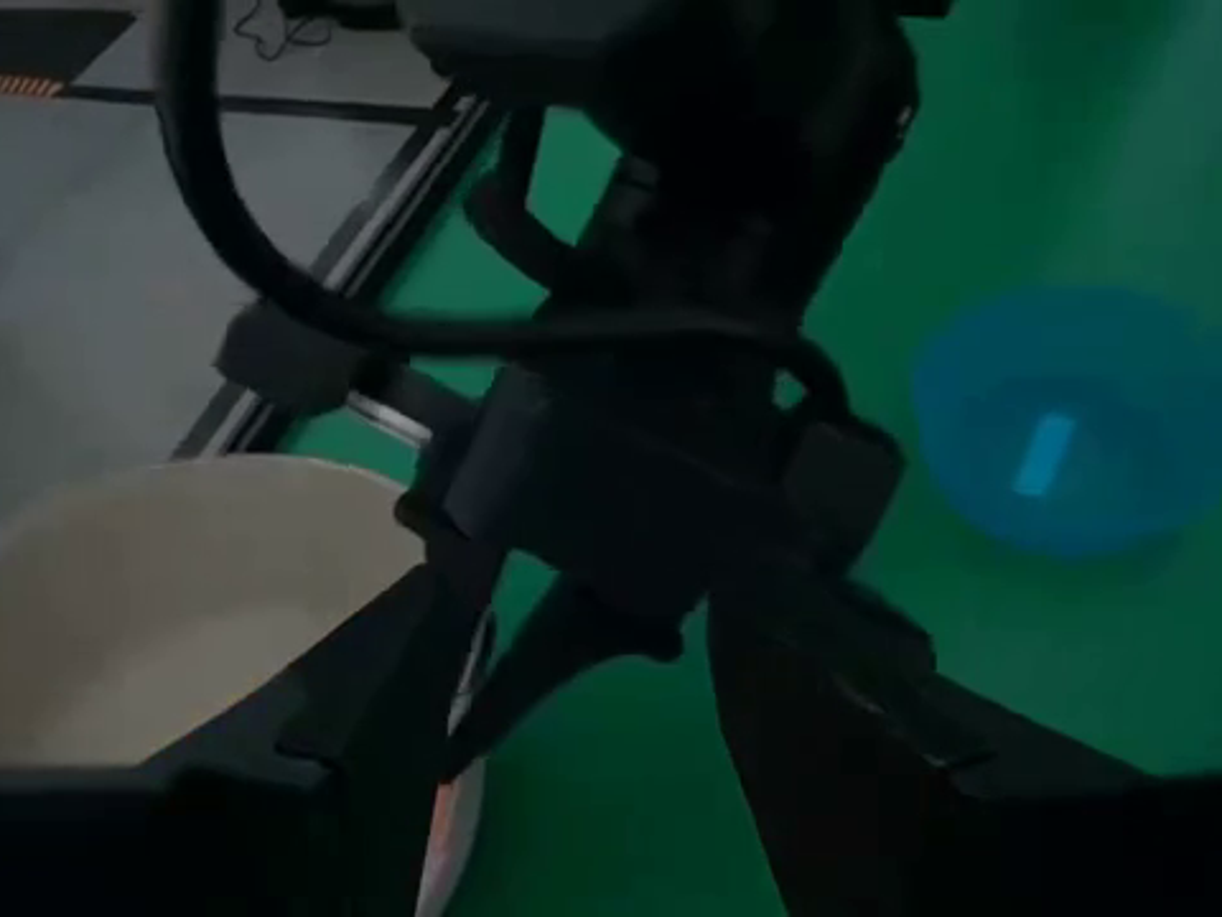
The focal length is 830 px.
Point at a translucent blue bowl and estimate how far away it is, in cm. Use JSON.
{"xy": [1085, 396], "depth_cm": 36.6}
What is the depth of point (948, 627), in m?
0.338
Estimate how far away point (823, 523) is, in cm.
18.4
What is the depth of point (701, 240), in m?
0.183
